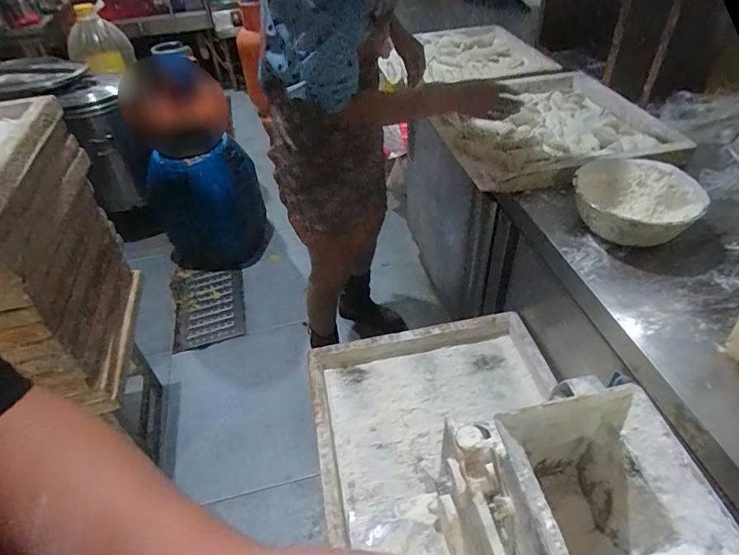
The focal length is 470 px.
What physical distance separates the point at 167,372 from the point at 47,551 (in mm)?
1678

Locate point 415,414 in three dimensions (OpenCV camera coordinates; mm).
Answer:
(89, 265, 909)

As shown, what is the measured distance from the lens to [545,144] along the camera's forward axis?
101.0cm

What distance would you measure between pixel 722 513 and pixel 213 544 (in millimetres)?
295

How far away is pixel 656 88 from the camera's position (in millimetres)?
1098

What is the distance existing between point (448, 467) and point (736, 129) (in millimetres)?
969

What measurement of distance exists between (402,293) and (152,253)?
134.2 centimetres

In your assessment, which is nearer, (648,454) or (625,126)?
(648,454)

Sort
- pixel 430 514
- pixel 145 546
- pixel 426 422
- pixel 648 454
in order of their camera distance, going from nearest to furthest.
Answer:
pixel 145 546 → pixel 648 454 → pixel 430 514 → pixel 426 422

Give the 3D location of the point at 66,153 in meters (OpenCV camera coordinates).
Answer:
(-0.711, -0.291, 1.097)

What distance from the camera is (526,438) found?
0.37 m

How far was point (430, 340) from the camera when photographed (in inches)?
40.32

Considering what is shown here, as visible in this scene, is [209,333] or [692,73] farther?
[209,333]

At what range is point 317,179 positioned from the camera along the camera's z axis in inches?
47.14

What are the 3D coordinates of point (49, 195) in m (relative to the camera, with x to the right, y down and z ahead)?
(-0.714, -0.183, 1.043)

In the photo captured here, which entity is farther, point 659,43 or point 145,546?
point 659,43

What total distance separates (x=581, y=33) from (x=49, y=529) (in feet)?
5.25

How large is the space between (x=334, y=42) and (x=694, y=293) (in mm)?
742

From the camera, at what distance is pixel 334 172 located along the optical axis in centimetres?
119.9

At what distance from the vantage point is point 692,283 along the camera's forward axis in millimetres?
720

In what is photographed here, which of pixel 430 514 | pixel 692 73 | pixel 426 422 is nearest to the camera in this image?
pixel 430 514

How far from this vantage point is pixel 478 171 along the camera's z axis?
3.340 feet

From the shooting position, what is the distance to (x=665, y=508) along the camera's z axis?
0.31m
